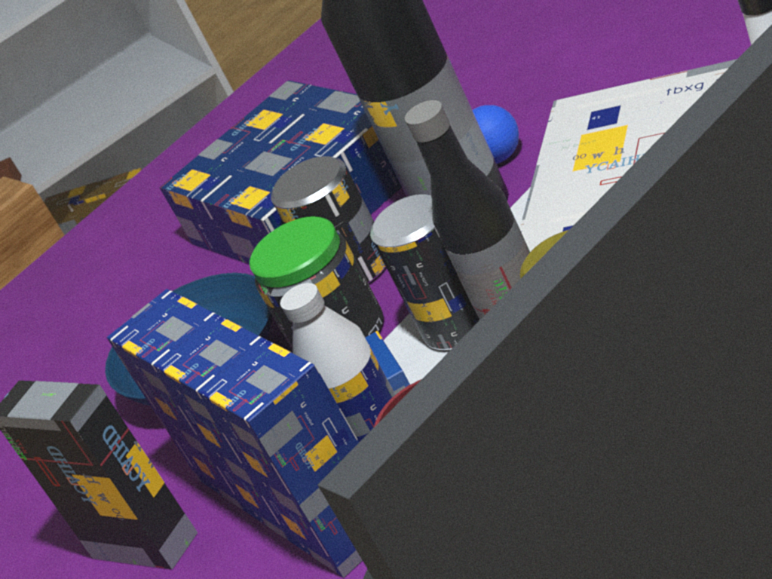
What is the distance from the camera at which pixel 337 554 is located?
50.12 inches

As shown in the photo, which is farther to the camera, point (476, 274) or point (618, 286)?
point (476, 274)

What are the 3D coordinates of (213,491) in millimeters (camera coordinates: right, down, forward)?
(-143, 168, 1432)

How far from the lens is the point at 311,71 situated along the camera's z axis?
1978mm

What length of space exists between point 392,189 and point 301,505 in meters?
0.515

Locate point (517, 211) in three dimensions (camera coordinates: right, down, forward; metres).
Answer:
(0.120, -0.071, 1.575)

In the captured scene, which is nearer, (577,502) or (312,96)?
(577,502)

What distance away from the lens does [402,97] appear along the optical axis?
4.915 ft

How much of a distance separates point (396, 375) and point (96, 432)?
0.254 m

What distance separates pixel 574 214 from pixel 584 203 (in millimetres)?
15

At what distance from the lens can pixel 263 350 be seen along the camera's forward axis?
1.256 m

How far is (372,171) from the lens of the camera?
1664 millimetres

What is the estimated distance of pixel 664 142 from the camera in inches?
30.82

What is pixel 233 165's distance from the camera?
170.3 centimetres

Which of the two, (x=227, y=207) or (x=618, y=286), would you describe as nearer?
(x=618, y=286)

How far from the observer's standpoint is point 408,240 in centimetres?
138.2

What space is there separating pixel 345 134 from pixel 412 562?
988 millimetres
